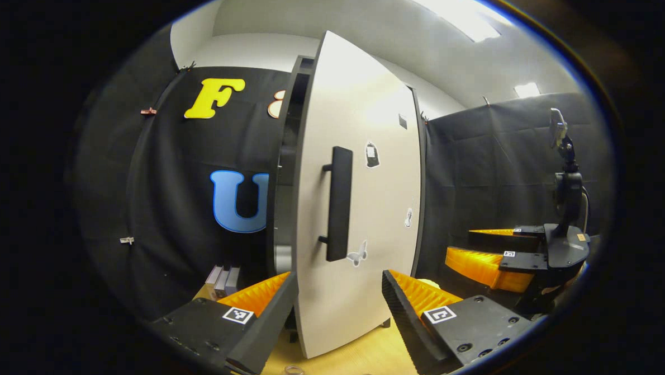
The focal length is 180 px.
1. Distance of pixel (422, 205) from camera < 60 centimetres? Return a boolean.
True
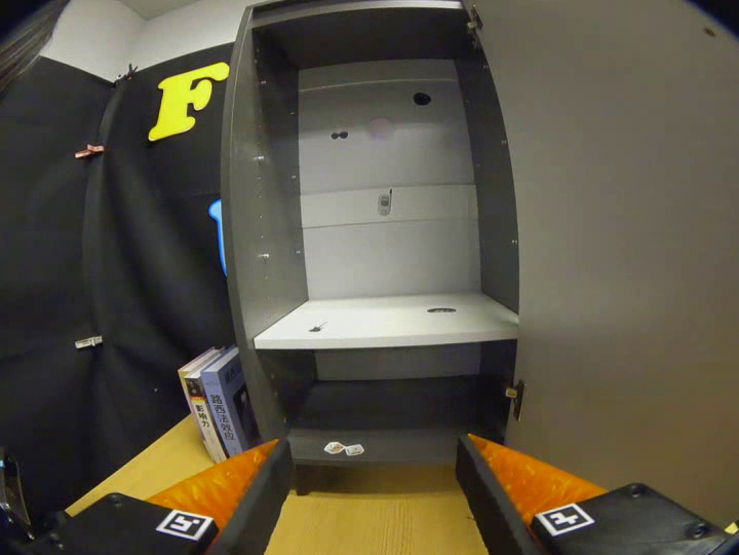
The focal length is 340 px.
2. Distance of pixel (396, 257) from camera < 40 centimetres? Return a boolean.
False
